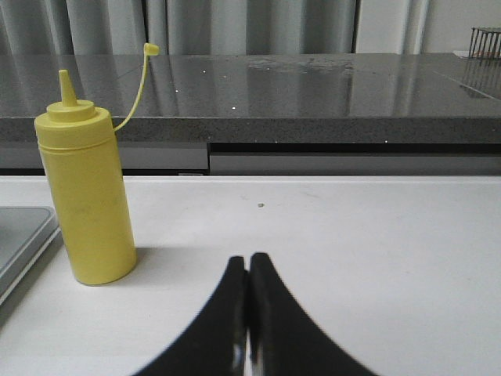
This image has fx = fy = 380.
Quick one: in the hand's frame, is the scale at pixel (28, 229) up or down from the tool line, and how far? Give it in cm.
12.0 cm down
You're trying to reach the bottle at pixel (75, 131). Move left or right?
Left
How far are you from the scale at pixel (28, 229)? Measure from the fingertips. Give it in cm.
About 37.1 cm
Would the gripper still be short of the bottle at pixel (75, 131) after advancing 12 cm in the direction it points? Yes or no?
Yes
